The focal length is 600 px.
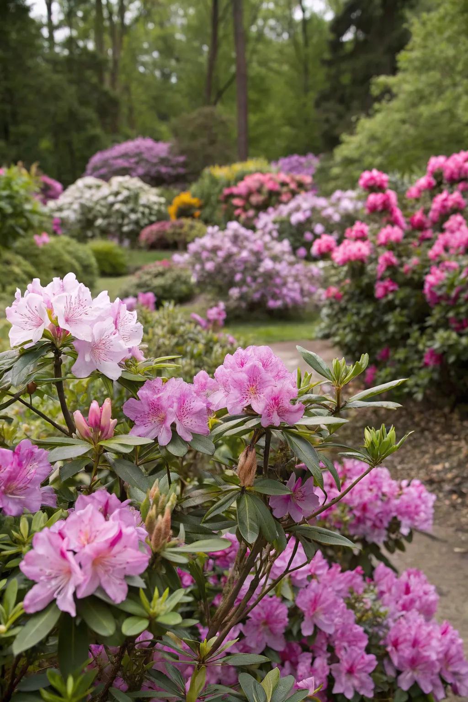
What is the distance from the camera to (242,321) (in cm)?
850

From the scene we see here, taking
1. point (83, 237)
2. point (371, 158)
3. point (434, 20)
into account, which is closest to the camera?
point (434, 20)

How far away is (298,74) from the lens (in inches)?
1174

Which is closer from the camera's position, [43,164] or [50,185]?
[50,185]

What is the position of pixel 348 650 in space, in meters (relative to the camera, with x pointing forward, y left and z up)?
(1.65, -0.31, -0.82)

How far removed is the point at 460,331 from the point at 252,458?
324cm

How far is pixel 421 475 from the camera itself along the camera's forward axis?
155 inches

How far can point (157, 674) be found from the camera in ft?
3.34

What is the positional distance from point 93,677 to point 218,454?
55 cm

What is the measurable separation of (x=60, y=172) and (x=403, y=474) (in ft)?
76.9

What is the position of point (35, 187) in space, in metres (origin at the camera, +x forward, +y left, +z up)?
(6.73, 2.22, 1.83)

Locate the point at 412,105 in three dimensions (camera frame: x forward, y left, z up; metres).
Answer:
(11.76, -3.48, 4.79)

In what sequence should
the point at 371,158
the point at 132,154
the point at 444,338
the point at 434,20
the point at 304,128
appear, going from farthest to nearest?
the point at 304,128 > the point at 132,154 > the point at 371,158 > the point at 434,20 > the point at 444,338

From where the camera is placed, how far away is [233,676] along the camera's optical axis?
1.53 metres

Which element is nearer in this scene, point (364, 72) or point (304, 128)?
point (364, 72)

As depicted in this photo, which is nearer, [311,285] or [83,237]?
[311,285]

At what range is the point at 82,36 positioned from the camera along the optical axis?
3133cm

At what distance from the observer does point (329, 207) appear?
33.9 ft

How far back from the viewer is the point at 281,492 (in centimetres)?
95

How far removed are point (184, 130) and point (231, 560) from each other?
65.3 ft

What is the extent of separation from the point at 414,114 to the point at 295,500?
1193 cm

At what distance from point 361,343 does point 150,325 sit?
2.32 m

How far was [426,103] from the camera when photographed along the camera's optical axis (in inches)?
456
